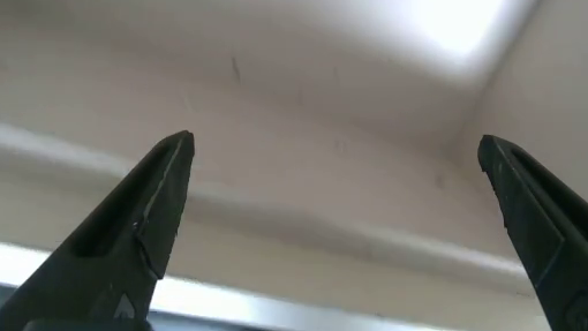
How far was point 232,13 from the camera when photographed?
0.24 m

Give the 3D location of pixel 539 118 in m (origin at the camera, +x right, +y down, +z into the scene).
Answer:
(0.143, -0.028, 0.210)

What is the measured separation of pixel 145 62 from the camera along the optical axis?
0.821 feet

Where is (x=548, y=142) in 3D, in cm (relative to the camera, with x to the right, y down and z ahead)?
(14.1, -1.3, 20.0)

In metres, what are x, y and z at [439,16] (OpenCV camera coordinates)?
(0.097, -0.100, 0.242)

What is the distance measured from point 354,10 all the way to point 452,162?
0.13 meters

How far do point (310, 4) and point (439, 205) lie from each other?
151 millimetres

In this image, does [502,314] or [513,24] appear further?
[513,24]

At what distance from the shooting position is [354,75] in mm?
267

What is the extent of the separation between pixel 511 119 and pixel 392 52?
9.0 centimetres

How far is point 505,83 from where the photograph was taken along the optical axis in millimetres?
244

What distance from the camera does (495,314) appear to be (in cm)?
17.2

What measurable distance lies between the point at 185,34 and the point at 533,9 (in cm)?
23.1

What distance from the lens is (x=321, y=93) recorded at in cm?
27.3

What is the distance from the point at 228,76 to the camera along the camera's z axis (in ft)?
0.87

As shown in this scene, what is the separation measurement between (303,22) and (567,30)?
158mm

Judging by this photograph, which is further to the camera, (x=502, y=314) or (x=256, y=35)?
(x=256, y=35)

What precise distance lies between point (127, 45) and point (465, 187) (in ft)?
0.81

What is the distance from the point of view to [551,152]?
19.7 centimetres

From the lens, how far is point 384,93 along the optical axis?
0.899 feet
